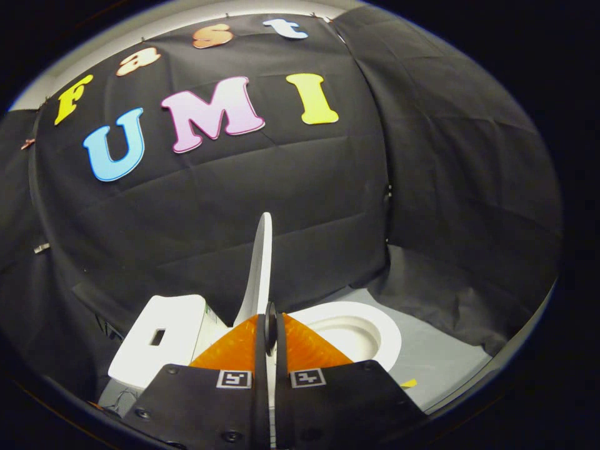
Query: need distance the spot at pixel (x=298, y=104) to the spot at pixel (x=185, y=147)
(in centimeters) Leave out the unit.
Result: 50.9
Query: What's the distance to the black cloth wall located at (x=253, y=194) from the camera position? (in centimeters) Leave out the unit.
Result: 78.3
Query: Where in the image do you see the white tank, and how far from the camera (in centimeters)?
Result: (x=159, y=342), 31.4 centimetres
